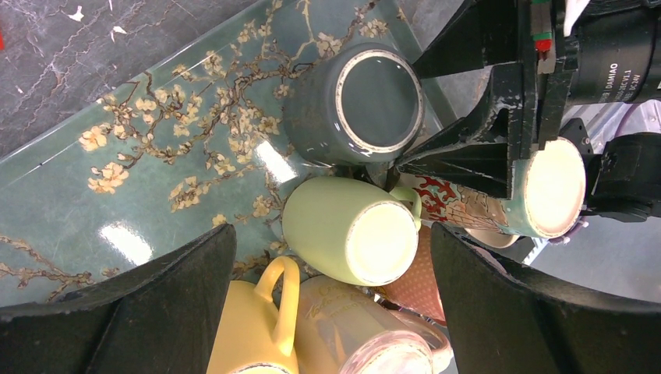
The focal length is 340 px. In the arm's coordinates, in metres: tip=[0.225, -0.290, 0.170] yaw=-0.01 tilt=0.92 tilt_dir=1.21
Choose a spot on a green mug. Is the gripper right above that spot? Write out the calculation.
Green mug: at (350, 225)
Going straight down, the gripper lands at: (259, 203)
Error right in the image ≈ 0.036 m
Error up in the image ≈ -0.008 m
Image right, in the arm's axes = (cos(yaw), sin(yaw)) = (cos(-0.01), sin(-0.01)) = (1.000, -0.010)
Image up, in the arm's axes = (-sin(yaw), cos(yaw)) = (0.010, 1.000)
Move = error right × image right + error up × image up = 0.036 × (1.000, -0.010) + (-0.008) × (0.010, 1.000) = (0.036, -0.008) m
Target = tip + move = (0.225, -0.290) + (0.036, -0.008) = (0.261, -0.298) m
Distance to move = √(0.036² + (-0.008)²) = 0.037 m
Lined up (within 0.02 m)? 0.037 ≥ 0.02, so no
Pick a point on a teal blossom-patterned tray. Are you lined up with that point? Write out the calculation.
Teal blossom-patterned tray: at (173, 161)
Going straight down, the gripper lands at: (259, 203)
Error right in the image ≈ -0.066 m
Error up in the image ≈ 0.035 m
Image right, in the arm's axes = (cos(yaw), sin(yaw)) = (cos(-0.01), sin(-0.01)) = (1.000, -0.010)
Image up, in the arm's axes = (-sin(yaw), cos(yaw)) = (0.010, 1.000)
Move = error right × image right + error up × image up = -0.066 × (1.000, -0.010) + 0.035 × (0.010, 1.000) = (-0.066, 0.036) m
Target = tip + move = (0.225, -0.290) + (-0.066, 0.036) = (0.159, -0.254) m
Distance to move = √((-0.066)² + 0.036²) = 0.075 m
Lined up (within 0.02 m)? 0.075 ≥ 0.02, so no
